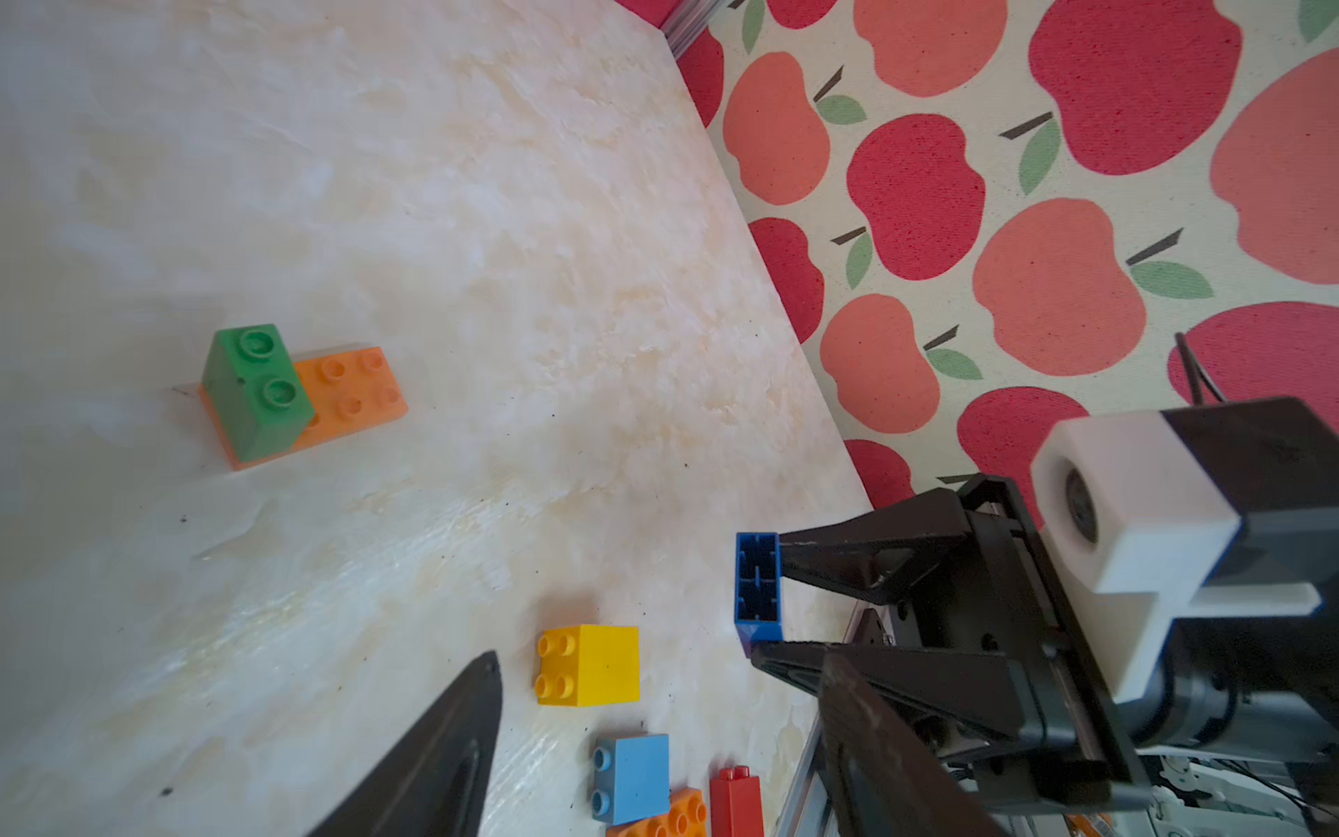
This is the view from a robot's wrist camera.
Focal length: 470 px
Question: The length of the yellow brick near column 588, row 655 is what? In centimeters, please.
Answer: 4.8

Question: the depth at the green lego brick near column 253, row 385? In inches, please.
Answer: 5.8

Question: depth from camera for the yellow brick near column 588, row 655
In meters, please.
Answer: 0.219

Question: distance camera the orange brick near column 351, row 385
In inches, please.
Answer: 7.7

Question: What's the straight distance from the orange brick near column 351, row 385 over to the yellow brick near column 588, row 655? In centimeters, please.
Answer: 15.3

